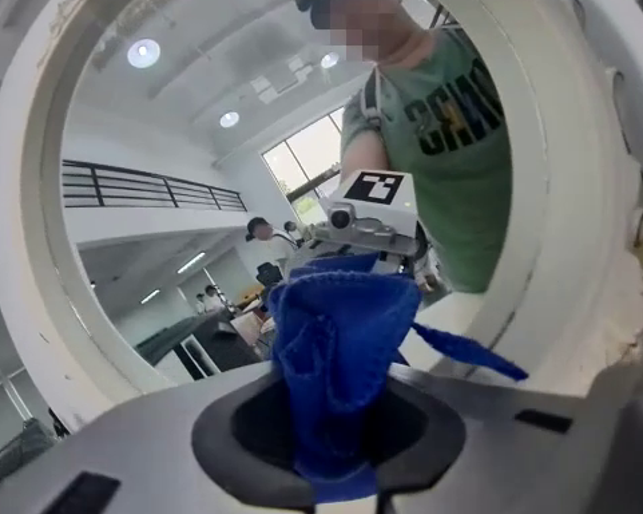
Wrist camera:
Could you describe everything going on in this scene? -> Seen through a round, pale-rimmed opening, a piece of blue cloth is held in front of the camera, with a white device bearing a black-and-white square marker behind it. A person in a green T-shirt stands close by on the right. Beyond them is a bright, high-ceilinged room with a railed upper level, large windows and a few other people.
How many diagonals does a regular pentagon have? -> Five
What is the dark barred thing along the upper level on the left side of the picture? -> A railing
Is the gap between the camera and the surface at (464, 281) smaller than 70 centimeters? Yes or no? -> Yes.
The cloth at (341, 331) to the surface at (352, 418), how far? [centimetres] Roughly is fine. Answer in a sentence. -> A straight line from the cloth at (341, 331) to the surface at (352, 418) would be 4 centimeters long.
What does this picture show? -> It shows a blue cloth held up close to the camera at a round opening, with a person in a green T-shirt and a large bright room beyond.
